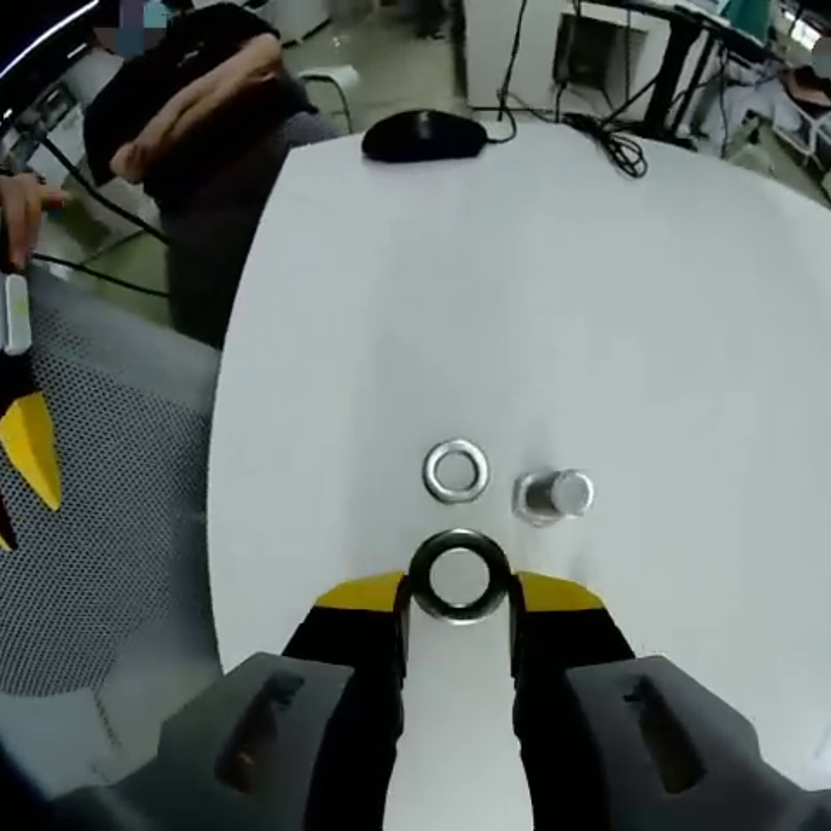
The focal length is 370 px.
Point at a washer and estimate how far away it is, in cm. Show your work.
Location: (449, 449)
Edge pixels: (423, 470), (489, 470)
Apparent span = 489 - 423 = 66 px
Physical span: about 3.6 cm
Depth = focal length * physical span / apparent span = 370 * 3.6 / 66 = 20.2 cm
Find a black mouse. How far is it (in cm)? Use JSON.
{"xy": [418, 134], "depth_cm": 25.0}
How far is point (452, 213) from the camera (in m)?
0.249
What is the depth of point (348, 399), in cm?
21.6
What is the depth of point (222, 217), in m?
0.536
